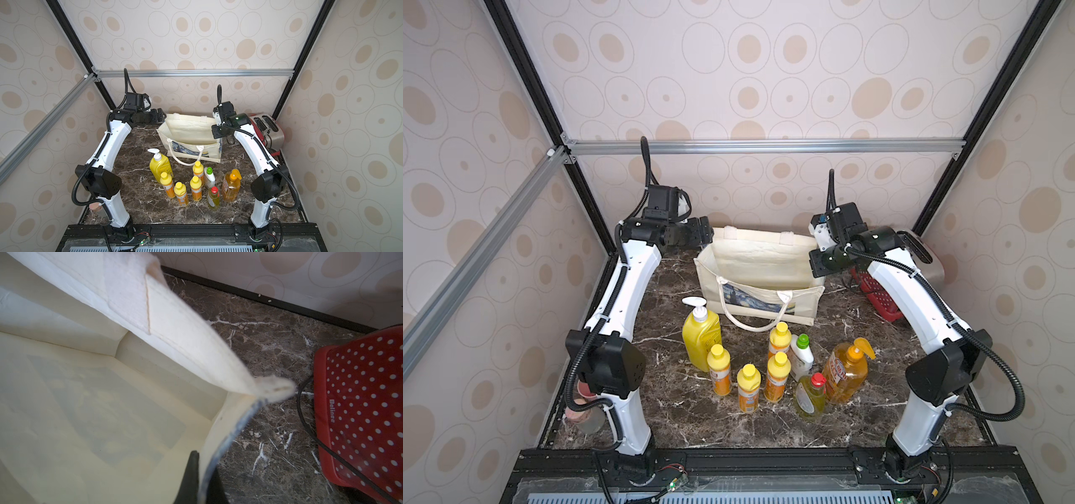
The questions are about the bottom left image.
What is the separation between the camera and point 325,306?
374 millimetres

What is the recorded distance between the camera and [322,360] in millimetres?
321

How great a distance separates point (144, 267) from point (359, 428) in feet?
1.17

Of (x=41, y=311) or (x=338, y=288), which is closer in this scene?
(x=41, y=311)

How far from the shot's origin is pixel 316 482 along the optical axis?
12.34 inches

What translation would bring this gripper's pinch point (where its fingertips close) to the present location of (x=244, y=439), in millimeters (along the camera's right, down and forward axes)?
(103, 87, 240)

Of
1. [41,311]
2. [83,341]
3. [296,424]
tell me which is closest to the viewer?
[41,311]

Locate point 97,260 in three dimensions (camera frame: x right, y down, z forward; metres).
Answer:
(-0.056, -0.060, 0.077)

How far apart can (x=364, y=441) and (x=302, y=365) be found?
180 mm

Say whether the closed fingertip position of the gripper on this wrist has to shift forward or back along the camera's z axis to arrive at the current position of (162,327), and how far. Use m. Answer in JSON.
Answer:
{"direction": "back", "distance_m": 0.020}

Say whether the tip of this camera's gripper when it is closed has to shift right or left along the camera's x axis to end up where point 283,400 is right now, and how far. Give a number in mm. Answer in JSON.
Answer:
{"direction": "right", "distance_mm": 201}

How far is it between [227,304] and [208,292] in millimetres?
65

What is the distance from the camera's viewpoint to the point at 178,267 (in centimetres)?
42.8

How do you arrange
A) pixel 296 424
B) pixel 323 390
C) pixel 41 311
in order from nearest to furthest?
pixel 41 311
pixel 323 390
pixel 296 424

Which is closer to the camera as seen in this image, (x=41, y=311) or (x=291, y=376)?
(x=41, y=311)

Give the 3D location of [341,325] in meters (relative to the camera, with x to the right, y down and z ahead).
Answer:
(0.374, -0.127, 0.374)

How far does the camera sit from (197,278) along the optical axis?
416mm

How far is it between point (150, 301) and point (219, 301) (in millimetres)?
364

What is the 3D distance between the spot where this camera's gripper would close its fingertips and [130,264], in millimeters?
112

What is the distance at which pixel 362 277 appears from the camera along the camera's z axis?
0.29 meters

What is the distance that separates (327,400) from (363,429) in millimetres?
80

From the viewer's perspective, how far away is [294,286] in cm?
35.9

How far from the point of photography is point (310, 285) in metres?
0.34

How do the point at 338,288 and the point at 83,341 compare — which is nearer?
the point at 83,341

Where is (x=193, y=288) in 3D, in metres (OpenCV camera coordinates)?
(-0.021, -0.236, 0.402)

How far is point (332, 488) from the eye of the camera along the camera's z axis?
310 millimetres

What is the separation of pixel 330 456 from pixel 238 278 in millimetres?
452
